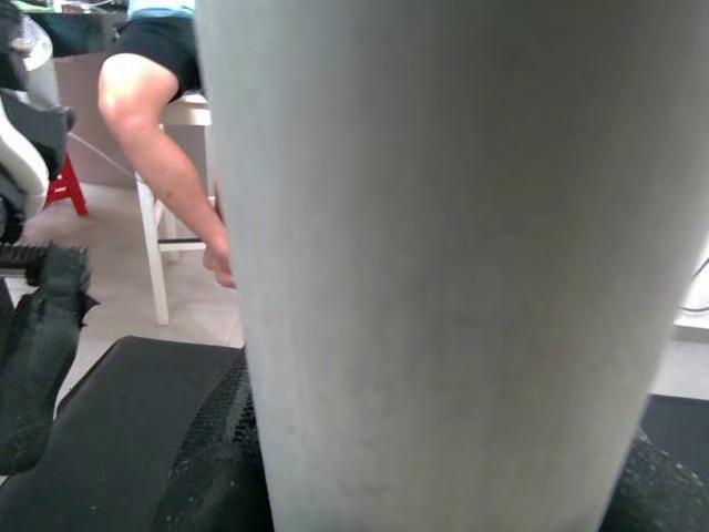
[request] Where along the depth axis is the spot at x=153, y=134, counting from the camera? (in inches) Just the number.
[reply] 34.4
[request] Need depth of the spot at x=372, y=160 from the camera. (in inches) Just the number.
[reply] 1.7
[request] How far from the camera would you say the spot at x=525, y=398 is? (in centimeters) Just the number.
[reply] 5.1
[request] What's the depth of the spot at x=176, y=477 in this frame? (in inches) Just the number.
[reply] 2.4
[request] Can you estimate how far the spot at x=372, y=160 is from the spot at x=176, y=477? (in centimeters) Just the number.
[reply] 5.0
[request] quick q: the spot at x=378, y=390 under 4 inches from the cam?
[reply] yes
